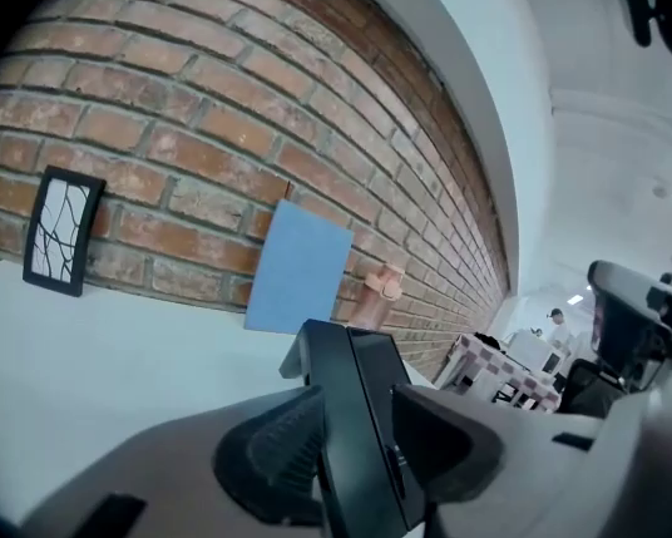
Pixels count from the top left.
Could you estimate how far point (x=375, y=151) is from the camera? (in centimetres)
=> Point (x=375, y=151) sits about 35.2 cm away.
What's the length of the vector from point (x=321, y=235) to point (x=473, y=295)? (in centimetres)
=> ~109.4 cm
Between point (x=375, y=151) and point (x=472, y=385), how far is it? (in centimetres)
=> It's about 271.3 cm.
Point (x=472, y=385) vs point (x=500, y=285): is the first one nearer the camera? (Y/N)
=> N
